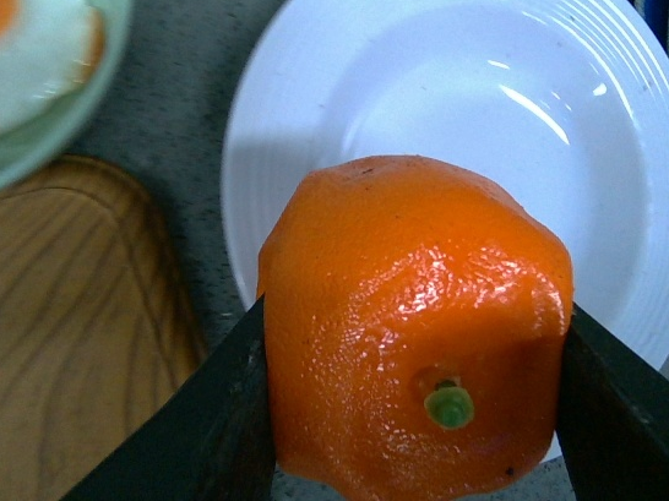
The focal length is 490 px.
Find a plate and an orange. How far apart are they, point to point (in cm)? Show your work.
Plate: pixel (464, 44), depth ≈ 20.8 cm
Orange: pixel (418, 293), depth ≈ 7.5 cm
Gap across the image ≈ 9.1 cm
Depth gap = 20.8 - 7.5 = 13.3 cm
Total distance = √(gap across the image² + depth gap²) = √(9.1² + 13.3²) = 16.1 cm
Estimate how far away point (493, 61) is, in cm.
21.2
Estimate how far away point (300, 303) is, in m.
0.076
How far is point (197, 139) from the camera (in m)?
0.191
